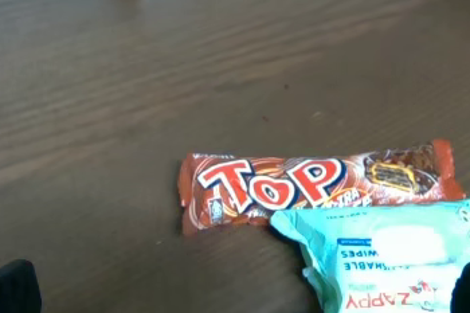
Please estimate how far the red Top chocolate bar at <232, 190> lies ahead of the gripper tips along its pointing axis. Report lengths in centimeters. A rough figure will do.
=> 15 centimeters or so.
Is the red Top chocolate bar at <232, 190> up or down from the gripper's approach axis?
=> Shift down.
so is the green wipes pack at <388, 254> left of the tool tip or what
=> No.
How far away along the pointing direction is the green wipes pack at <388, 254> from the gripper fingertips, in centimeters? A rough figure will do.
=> About 9 centimeters, forward only.
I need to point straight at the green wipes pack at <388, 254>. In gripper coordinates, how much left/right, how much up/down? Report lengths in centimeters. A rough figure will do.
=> It's 7 centimeters to the right and 7 centimeters down in the gripper's frame.
